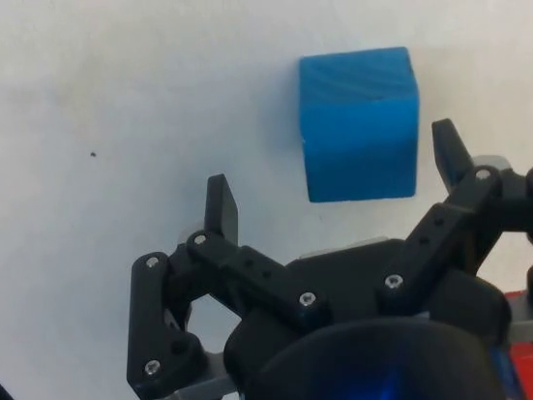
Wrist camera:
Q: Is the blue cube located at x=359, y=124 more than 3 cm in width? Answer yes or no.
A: yes
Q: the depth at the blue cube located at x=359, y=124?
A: ~0.242 m
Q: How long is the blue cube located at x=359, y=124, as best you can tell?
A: ~0.068 m
